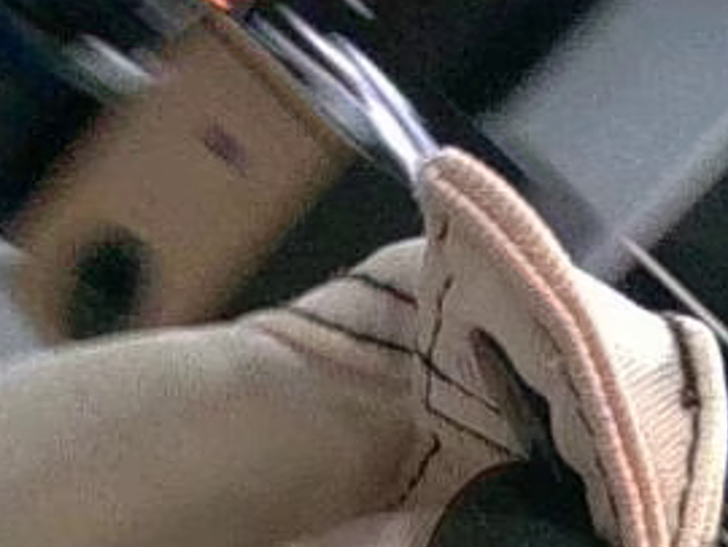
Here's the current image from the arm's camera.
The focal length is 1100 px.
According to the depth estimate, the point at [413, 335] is 106 mm from the camera.
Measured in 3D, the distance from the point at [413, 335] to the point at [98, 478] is 37 mm.
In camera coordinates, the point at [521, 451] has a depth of 82 mm.
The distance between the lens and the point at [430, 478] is 107 mm.
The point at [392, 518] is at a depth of 111 mm.
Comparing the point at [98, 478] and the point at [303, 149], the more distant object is the point at [303, 149].
